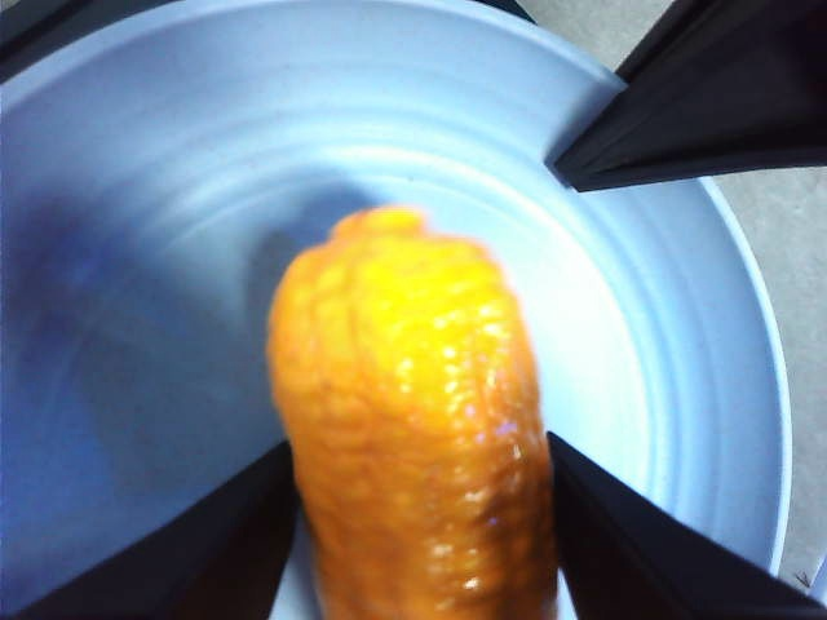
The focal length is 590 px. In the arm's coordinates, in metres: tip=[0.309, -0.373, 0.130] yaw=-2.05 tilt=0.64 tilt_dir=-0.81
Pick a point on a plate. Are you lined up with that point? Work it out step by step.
Plate: at (190, 145)
Where the gripper would land if lowered straight down: (428, 451)
Gap right in the picture: about -0.052 m
Gap up in the picture: about 0.066 m
Picture right, in the arm's axes = (cos(yaw), sin(yaw)) = (cos(-2.05), sin(-2.05)) = (-0.461, -0.887)
Picture up, in the arm's axes = (-sin(yaw), cos(yaw)) = (0.887, -0.461)
Move = gap right * picture right + gap up * picture up = -0.052 * (-0.461, -0.887) + 0.066 * (0.887, -0.461) = (0.083, 0.016) m
New position = tip + move = (0.309, -0.373) + (0.083, 0.016) = (0.392, -0.357) m
Length of the move = sqrt(0.083^2 + 0.016^2) = 0.085 m
Lined up (within 0.02 m)? 0.085 >= 0.02, so no
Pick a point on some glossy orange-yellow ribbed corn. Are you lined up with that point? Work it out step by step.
Glossy orange-yellow ribbed corn: at (401, 355)
Where the gripper would land if lowered straight down: (428, 451)
Gap right in the picture: about -0.011 m
Gap up in the picture: about 0.015 m
Picture right, in the arm's axes = (cos(yaw), sin(yaw)) = (cos(-2.05), sin(-2.05)) = (-0.461, -0.887)
Picture up, in the arm's axes = (-sin(yaw), cos(yaw)) = (0.887, -0.461)
Move = gap right * picture right + gap up * picture up = -0.011 * (-0.461, -0.887) + 0.015 * (0.887, -0.461) = (0.018, 0.003) m
New position = tip + move = (0.309, -0.373) + (0.018, 0.003) = (0.327, -0.370) m
Length of the move = sqrt(0.018^2 + 0.003^2) = 0.018 m
Lined up (within 0.02 m)? 0.018 < 0.02, so yes
